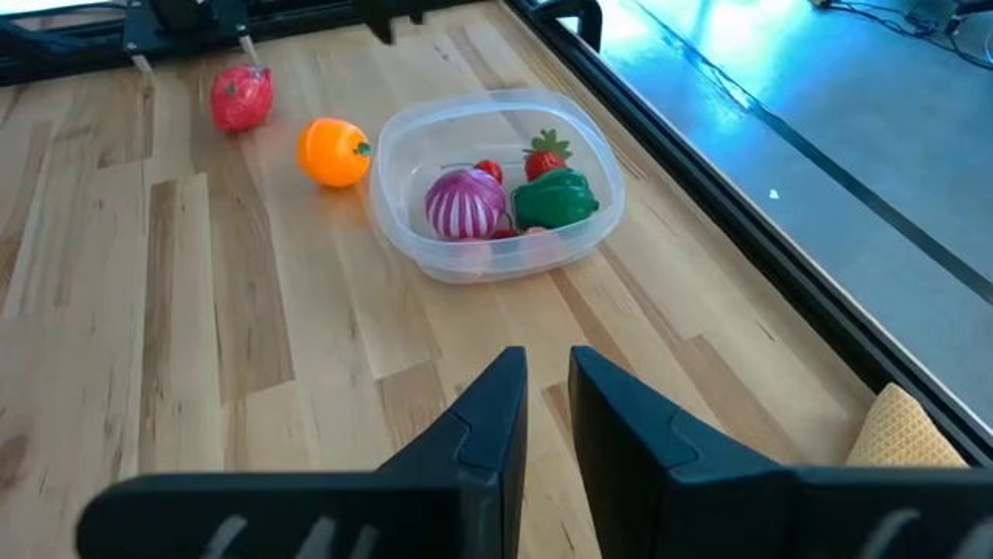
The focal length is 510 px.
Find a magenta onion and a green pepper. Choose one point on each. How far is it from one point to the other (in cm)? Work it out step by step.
Magenta onion: at (463, 201), depth ≈ 34.8 cm
Green pepper: at (556, 202), depth ≈ 34.6 cm
Difference across the image ≈ 6.4 cm
Depth difference = 34.8 − 34.6 = 0.2 cm
Distance = √(difference across the image² + depth difference²) = √(6.4² + 0.2²) = 6.4 cm
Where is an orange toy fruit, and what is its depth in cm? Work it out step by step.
Pixel: (332, 148)
Edges: (334, 118), (334, 187)
Apparent span = 187 − 118 = 69 px
Physical span ≈ 5.2 cm
Distance from the camera = focal length × physical span / apparent span = 510 × 5.2 / 69 = 38.4 cm
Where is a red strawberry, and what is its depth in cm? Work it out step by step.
Pixel: (550, 152)
Edges: (526, 160), (566, 142)
Apparent span = √((566 − 526)² + (160 − 142)²) = 44 px
Physical span ≈ 3.3 cm
Distance from the camera = focal length × physical span / apparent span = 510 × 3.3 / 44 = 38.2 cm
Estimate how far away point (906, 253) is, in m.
1.595
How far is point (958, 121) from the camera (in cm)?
200.9
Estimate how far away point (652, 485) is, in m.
0.062
